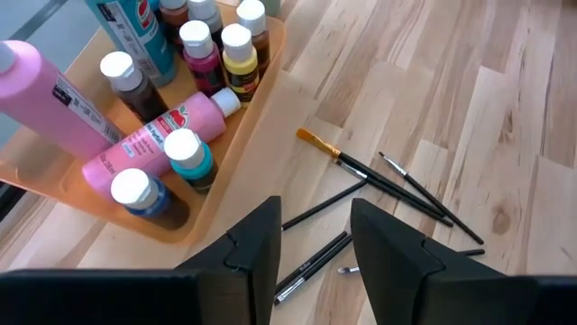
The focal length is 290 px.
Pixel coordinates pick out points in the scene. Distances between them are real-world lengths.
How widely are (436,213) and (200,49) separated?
291 millimetres

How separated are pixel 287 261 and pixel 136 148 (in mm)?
180

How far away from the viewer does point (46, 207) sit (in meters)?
0.299

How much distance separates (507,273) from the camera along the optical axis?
0.295 metres

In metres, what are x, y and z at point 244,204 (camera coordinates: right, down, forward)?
(-0.048, 0.042, 0.309)

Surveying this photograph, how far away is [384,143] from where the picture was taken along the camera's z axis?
0.342m

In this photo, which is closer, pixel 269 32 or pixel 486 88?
pixel 269 32

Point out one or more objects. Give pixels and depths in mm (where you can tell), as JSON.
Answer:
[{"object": "tray", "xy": [255, 106], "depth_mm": 304}, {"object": "orange-bristled brush", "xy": [361, 171], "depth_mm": 324}, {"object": "pink bottle", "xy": [158, 140]}]

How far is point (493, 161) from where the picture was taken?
340 mm

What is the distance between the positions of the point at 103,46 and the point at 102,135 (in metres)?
0.105

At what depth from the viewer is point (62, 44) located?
1399 millimetres

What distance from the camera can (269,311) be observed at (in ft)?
0.288

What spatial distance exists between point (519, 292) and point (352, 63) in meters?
0.381

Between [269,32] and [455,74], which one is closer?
[269,32]

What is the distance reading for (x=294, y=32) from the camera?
1.306 feet

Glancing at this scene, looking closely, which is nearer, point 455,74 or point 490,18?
point 455,74

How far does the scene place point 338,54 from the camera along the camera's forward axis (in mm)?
388

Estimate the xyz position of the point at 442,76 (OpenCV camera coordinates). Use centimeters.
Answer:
(20.0, -11.7, 38.2)
